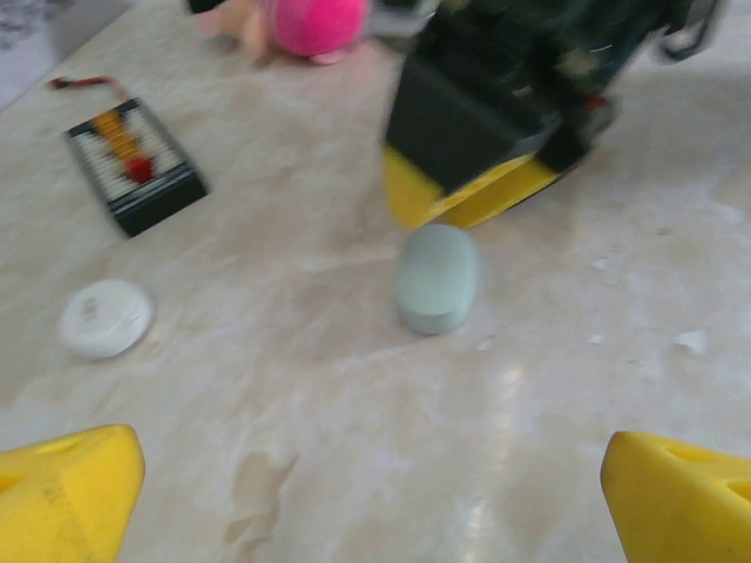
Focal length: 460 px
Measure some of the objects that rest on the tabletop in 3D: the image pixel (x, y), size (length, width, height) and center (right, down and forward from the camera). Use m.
1. white round disc: [106, 318]; [0.045, 0.044, 0.021]; [-0.152, 0.024, 0.261] m

